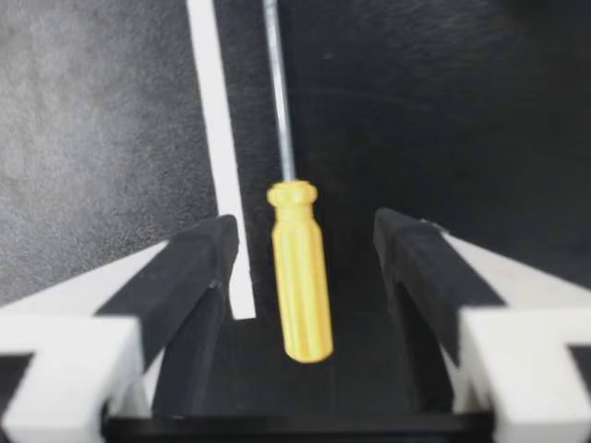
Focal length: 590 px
Query: In this picture, how far from the camera is the handle located at 301,276? A rough figure will do. Tell me briefly.
Result: Seen from the camera, the handle located at 301,276 lies at a depth of 8 inches.
Query: Please report the distance between the lens and pixel 428,89. A rough figure will do. Tell me briefly.
Result: The distance from the camera to pixel 428,89 is 9 inches.
Query: How far away from the viewer does pixel 75,56 sit? A rough figure will do. Tell me briefly.
Result: In this image, the depth of pixel 75,56 is roughly 9 inches.
Query: Pixel 373,389 is how far from the camera? A rough figure will do. Tell me briefly.
Result: From the lens, pixel 373,389 is about 9 inches away.
Query: Between pixel 522,128 and the handle located at 301,276, what's the distance? A rough figure will do. Tell me briefly.
Result: Going straight from pixel 522,128 to the handle located at 301,276 covers 4 inches.
Query: At what distance from the camera does pixel 318,165 appear? A rough figure will do. Tell me briefly.
Result: The depth of pixel 318,165 is 9 inches.
